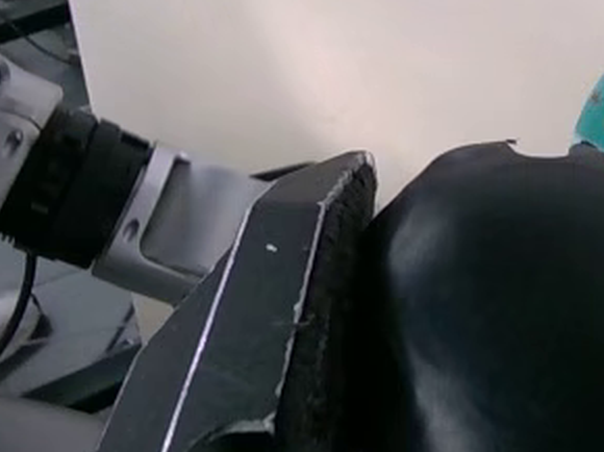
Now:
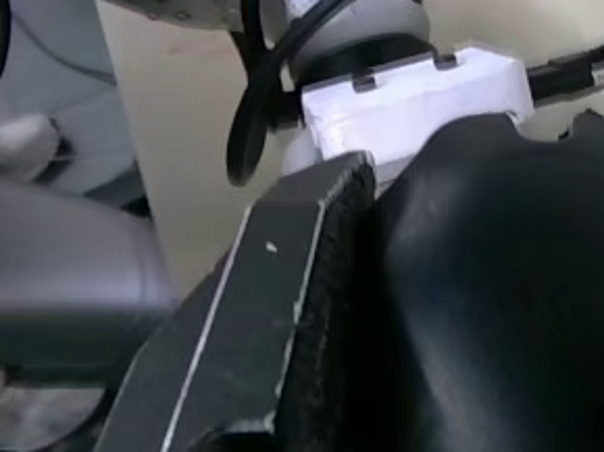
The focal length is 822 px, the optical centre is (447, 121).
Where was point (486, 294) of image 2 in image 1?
on the gripper
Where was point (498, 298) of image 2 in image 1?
on the gripper
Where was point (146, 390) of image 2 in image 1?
on the gripper
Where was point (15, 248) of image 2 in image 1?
out of view
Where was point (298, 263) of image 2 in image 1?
on the gripper
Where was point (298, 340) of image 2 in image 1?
on the gripper
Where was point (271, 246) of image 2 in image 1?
on the gripper
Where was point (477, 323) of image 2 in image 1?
on the gripper
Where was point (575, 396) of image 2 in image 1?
on the gripper
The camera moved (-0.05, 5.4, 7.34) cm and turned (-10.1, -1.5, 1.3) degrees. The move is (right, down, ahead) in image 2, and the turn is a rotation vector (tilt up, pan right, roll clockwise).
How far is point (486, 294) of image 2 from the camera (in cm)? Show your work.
In image 1: it moves with the camera, so can't triangulate
Estimated depth ≈ 7.2 cm
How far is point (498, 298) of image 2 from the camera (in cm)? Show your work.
In image 1: it moves with the camera, so can't triangulate
Estimated depth ≈ 7.1 cm
